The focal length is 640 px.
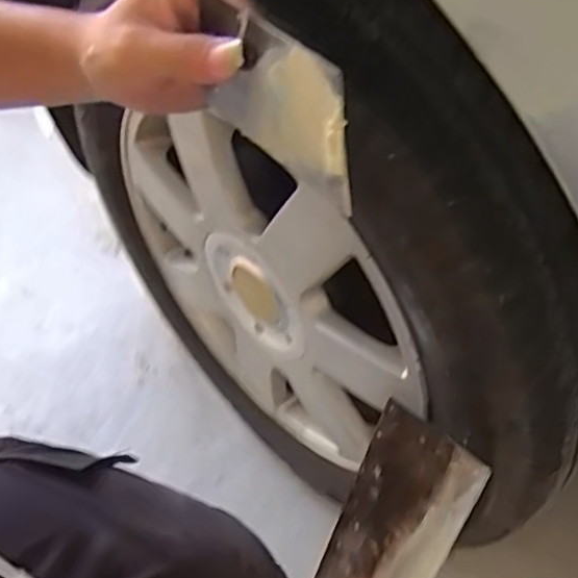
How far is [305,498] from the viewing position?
2.638ft

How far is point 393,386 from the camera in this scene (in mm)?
490

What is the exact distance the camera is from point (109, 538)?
0.436 m

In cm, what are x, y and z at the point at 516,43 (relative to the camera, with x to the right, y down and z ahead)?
(7.7, -8.4, 21.4)

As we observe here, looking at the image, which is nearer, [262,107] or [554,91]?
[554,91]

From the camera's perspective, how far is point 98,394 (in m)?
0.904

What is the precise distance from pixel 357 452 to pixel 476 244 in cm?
33.7

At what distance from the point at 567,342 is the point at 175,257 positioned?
0.457 m

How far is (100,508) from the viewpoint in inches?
17.74

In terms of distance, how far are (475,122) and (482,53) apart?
0.132 metres

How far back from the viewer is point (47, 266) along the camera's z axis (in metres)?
1.090

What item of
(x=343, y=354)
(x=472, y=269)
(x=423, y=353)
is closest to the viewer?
(x=472, y=269)

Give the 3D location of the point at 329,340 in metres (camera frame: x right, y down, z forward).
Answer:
(0.034, 0.042, 0.527)

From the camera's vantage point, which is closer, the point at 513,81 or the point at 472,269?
the point at 513,81

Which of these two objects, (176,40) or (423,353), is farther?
(423,353)

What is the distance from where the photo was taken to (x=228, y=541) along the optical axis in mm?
465

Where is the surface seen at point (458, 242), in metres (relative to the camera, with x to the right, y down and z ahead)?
(0.093, -0.026, 0.348)

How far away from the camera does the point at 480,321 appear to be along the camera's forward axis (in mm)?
363

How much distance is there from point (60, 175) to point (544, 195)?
1102 millimetres

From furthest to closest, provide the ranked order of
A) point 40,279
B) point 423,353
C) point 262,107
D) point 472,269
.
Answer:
1. point 40,279
2. point 423,353
3. point 472,269
4. point 262,107

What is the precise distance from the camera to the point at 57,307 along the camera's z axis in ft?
3.362

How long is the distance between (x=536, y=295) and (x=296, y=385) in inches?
12.80

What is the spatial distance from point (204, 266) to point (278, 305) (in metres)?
0.115
